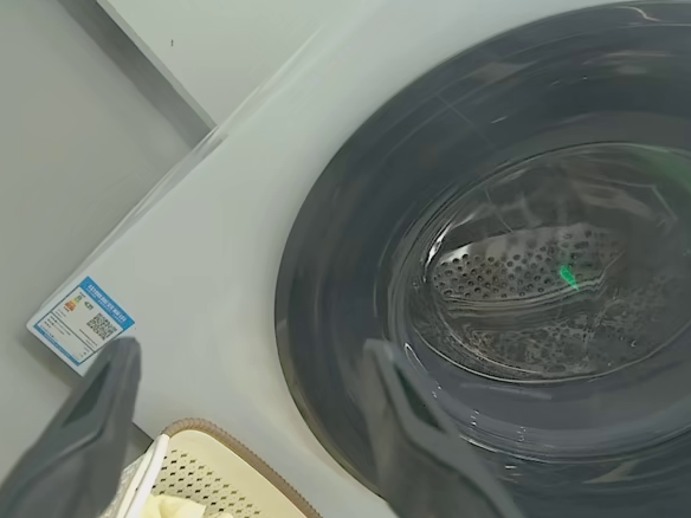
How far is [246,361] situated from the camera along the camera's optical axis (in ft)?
1.791

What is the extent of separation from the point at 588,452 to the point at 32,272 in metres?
0.609

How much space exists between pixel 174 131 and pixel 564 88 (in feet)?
2.796

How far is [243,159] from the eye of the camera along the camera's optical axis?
0.451 meters

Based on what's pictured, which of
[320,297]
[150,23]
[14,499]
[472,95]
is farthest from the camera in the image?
[150,23]

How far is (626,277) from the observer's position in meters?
0.526

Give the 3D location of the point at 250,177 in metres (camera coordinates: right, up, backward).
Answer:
(-0.075, 0.063, -0.457)

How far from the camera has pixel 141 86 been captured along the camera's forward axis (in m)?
1.090

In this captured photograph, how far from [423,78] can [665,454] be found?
1.274ft

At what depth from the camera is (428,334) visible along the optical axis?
556mm

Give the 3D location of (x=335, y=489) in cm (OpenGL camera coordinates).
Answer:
(-1.2, -24.8, -62.4)

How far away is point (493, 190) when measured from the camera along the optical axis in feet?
1.527

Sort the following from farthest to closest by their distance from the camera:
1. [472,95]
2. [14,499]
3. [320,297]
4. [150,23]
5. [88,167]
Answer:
[150,23] > [88,167] > [320,297] > [472,95] > [14,499]

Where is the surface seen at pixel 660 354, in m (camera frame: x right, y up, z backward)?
(0.270, -0.084, -0.551)

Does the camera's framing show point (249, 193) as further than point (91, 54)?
No

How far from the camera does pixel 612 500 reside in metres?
0.552

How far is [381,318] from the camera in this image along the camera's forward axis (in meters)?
0.506

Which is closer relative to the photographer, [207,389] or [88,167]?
[207,389]

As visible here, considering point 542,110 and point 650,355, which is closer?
point 542,110

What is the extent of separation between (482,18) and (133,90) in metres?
0.838

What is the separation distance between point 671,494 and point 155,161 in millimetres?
836

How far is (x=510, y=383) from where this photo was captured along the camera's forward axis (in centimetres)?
59.0

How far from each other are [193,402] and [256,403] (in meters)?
0.068
